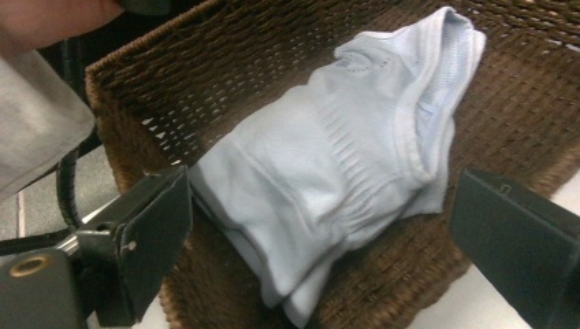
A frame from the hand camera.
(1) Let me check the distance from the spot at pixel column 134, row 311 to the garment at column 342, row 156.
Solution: 6.2in
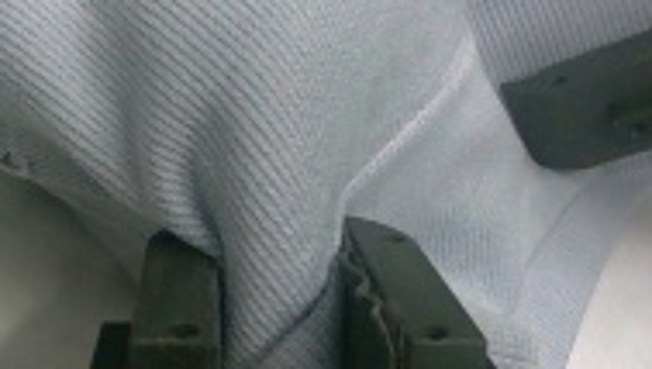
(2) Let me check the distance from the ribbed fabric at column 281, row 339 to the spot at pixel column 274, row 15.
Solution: 1.6in
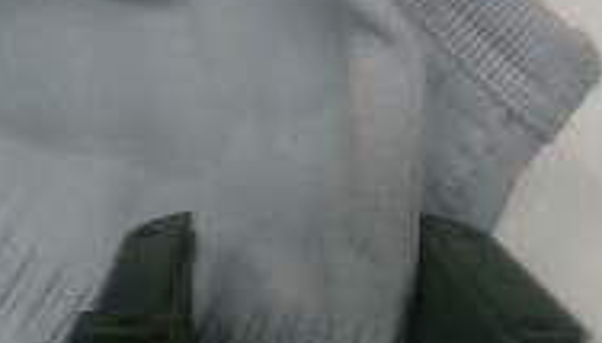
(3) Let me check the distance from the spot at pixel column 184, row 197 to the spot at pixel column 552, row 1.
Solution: 4.4in
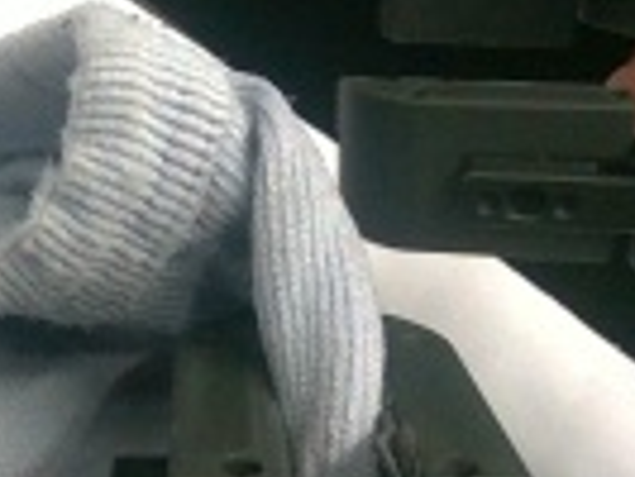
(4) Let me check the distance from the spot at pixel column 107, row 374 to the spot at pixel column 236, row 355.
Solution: 1.8in
